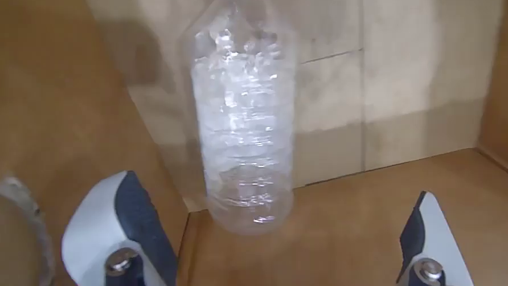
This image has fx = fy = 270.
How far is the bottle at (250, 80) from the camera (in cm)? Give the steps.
True span ~ 6.2 cm
Edge pixels: (192, 80), (294, 80)
Apparent span = 294 - 192 = 102 px
Depth = focal length * true span / apparent span = 270 * 6.2 / 102 = 16.4 cm
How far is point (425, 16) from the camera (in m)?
0.20
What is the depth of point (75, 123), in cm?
14.2
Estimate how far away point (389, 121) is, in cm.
24.0
